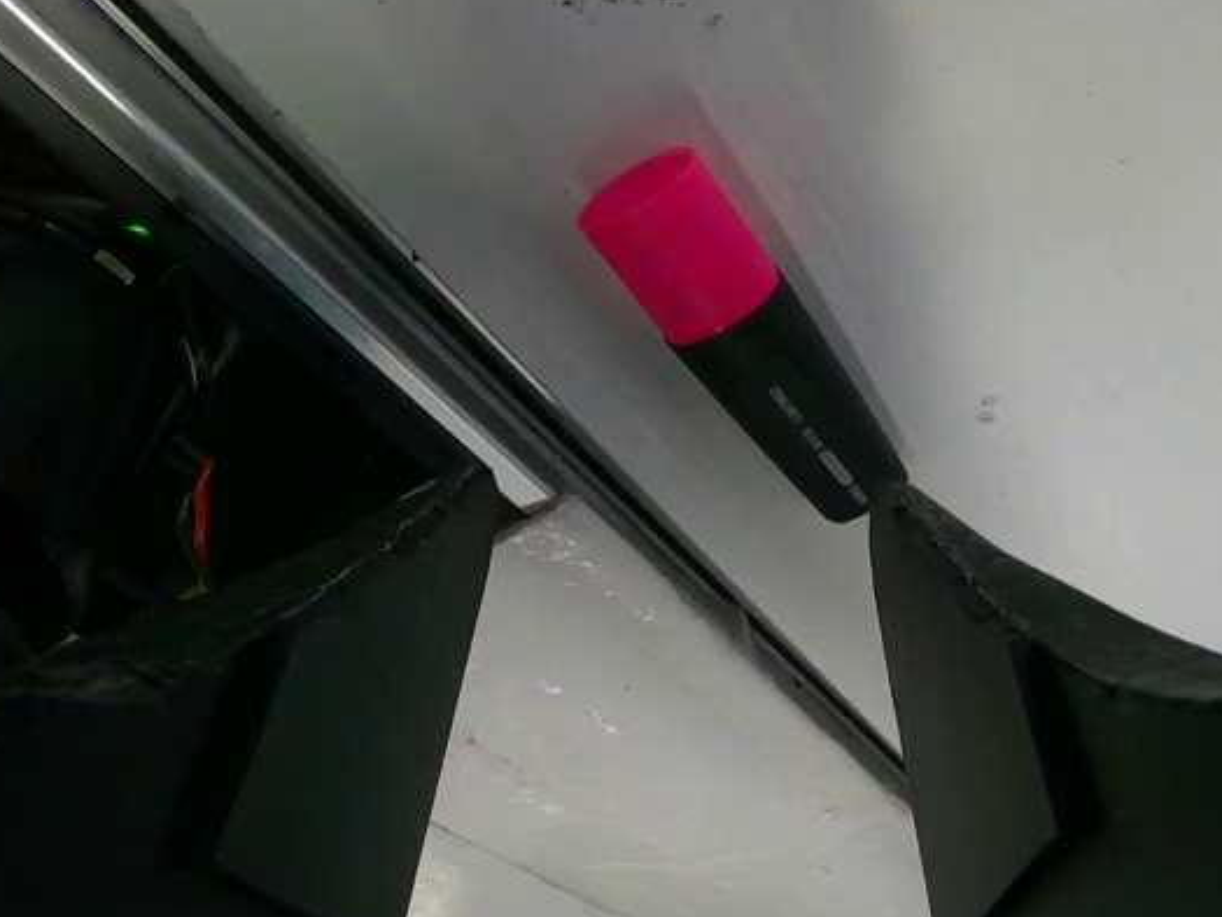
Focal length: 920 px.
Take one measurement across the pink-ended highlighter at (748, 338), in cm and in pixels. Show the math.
True span ≈ 2.6 cm
Edges: (698, 377), (799, 301)
Apparent span = √((799 - 698)² + (377 - 301)²) = 126 px
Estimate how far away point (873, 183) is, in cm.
17.9
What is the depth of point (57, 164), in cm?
15.5
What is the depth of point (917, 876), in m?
0.383
